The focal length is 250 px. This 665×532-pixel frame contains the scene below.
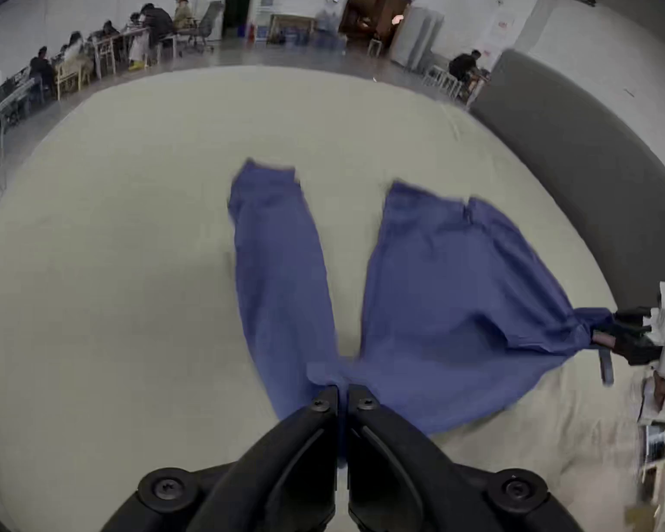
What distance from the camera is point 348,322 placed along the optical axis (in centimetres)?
26.3

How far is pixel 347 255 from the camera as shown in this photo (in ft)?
1.053

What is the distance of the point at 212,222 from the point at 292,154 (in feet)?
0.691

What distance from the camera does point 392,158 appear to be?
1.635 ft

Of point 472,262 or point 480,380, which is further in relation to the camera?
point 472,262

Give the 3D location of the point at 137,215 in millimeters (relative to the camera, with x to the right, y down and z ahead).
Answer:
(-286, -78, 285)

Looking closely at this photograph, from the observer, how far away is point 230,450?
0.559ft

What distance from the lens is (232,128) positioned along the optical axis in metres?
0.453

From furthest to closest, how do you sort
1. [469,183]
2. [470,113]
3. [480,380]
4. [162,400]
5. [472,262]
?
[470,113] → [469,183] → [472,262] → [480,380] → [162,400]

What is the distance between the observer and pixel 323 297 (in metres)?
0.264

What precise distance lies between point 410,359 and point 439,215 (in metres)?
0.266

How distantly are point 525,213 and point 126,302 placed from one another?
2.863ft

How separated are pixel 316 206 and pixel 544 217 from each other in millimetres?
739

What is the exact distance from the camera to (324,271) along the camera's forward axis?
28.4 cm

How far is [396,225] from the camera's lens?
1.220 feet

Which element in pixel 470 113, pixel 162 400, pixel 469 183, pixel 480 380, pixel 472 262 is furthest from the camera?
pixel 470 113

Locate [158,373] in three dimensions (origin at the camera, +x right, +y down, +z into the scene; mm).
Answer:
(-175, 104, 191)

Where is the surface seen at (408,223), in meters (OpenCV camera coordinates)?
(0.122, -0.070, 0.381)

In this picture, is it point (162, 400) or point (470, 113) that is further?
point (470, 113)

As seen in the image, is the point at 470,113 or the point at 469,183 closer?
the point at 469,183

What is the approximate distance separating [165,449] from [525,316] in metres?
0.523

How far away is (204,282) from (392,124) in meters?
0.649

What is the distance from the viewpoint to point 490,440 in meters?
0.216
